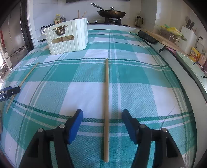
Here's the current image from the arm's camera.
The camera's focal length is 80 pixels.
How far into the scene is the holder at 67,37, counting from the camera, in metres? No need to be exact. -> Somewhere near 0.22 m.
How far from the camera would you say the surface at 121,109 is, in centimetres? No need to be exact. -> The camera is 13 cm from the surface at 121,109.
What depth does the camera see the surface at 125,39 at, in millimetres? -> 378 mm or so.
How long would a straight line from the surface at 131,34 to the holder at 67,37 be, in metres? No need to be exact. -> ~0.49 m
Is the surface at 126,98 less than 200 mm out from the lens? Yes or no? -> Yes
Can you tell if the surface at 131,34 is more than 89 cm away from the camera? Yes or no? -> No
